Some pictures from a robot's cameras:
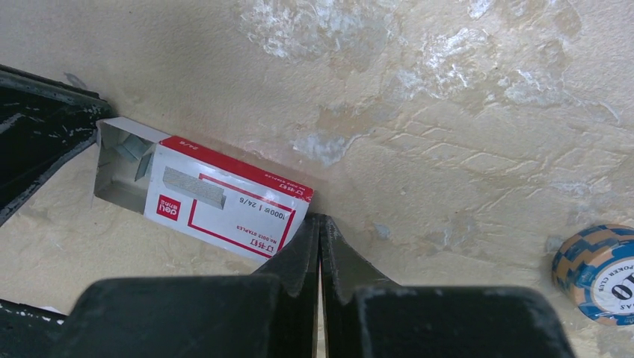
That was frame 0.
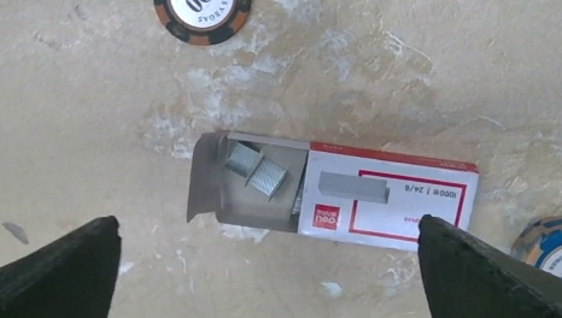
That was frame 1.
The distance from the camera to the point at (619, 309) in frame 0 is 0.131 m.
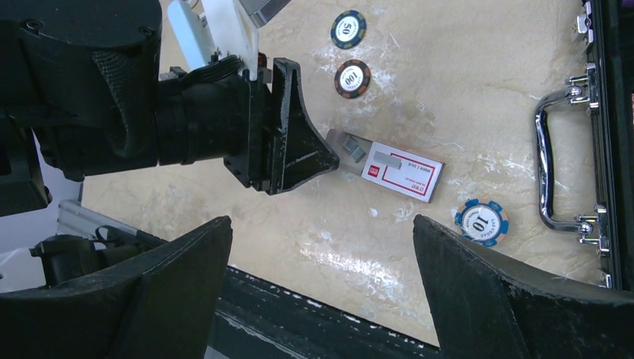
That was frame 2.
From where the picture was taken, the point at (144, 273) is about 0.081 m away.
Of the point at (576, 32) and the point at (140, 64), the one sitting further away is the point at (576, 32).
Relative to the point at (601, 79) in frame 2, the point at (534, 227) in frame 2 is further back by 0.049 m.
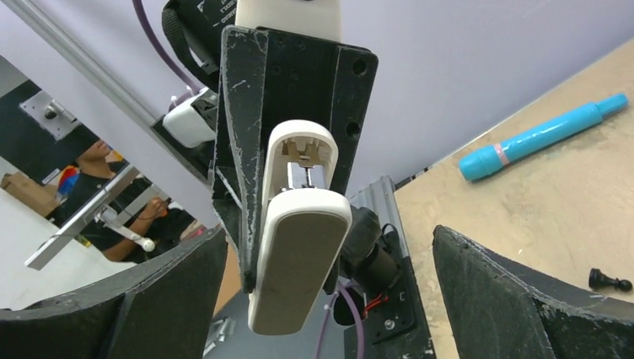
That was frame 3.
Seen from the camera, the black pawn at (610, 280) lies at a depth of 0.337 m.
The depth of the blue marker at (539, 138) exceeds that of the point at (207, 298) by 0.398 m.
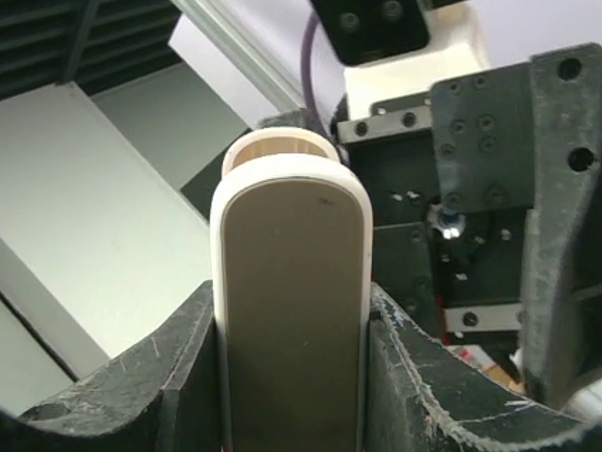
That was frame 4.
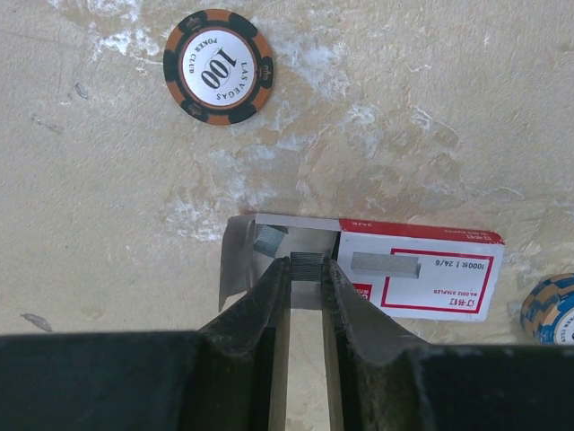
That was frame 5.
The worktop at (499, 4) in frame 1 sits 0.204 m from the camera.
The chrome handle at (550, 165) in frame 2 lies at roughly 0.243 m from the camera.
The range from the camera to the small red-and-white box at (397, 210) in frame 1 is 0.211 m.
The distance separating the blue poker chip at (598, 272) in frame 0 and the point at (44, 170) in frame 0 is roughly 0.215 m.
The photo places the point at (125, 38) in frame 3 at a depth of 0.691 m.
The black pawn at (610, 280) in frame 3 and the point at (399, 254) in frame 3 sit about 0.286 m from each other.
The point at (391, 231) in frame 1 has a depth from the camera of 0.213 m.
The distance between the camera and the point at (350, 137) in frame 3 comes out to 0.189 m.
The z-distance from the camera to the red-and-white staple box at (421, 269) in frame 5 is 0.154 m.
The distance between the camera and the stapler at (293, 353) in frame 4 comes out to 0.115 m.
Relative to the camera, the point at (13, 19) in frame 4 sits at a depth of 2.938 m.
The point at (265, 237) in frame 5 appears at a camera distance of 0.161 m.
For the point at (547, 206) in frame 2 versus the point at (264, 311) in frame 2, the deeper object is the point at (264, 311) in frame 2.
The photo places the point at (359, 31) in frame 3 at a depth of 0.659 m.
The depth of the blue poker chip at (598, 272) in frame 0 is 0.127 m.
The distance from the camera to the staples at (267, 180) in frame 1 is 0.225 m.
